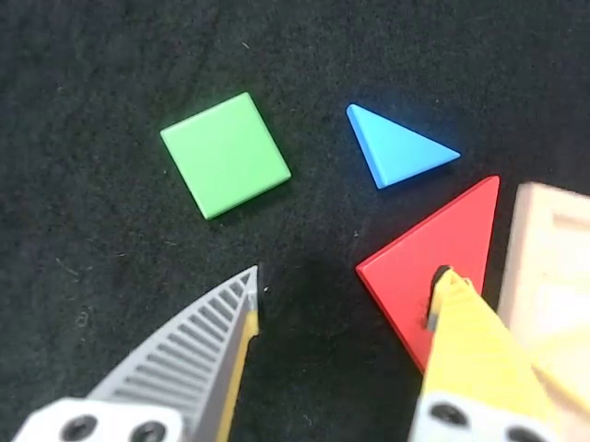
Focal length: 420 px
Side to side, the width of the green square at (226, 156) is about 35 mm.
